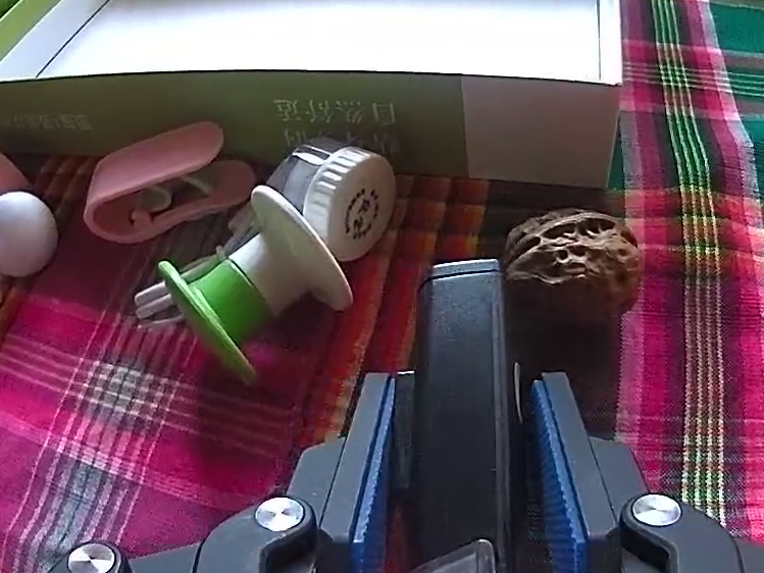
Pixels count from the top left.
**Question:** Suppose the walnut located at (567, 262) gets nudged to the right in the picture; would it end up more centred?
**Answer:** no

**Question:** Pushing the walnut from its right side in the image, would it travel toward the middle or the edge of the photo?
**Answer:** the middle

